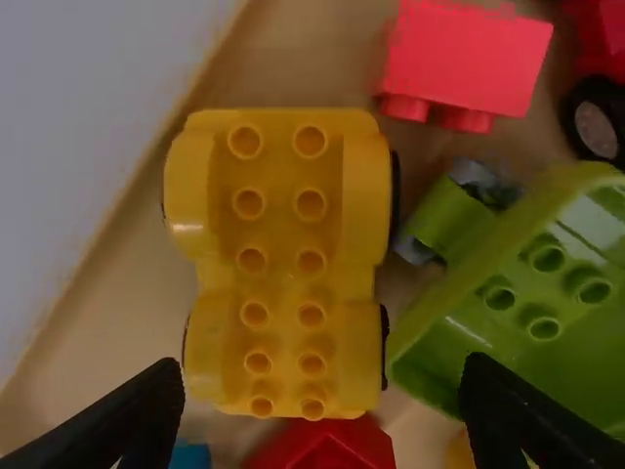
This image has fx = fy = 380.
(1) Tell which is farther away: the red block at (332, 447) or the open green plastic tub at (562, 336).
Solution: The red block
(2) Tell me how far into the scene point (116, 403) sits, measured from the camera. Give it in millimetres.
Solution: About 68 mm
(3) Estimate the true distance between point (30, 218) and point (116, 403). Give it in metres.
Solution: About 0.101 m
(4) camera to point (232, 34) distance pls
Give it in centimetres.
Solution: About 11.2 cm
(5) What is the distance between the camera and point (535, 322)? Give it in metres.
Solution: About 0.096 m
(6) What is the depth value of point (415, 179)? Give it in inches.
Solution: About 4.7 in
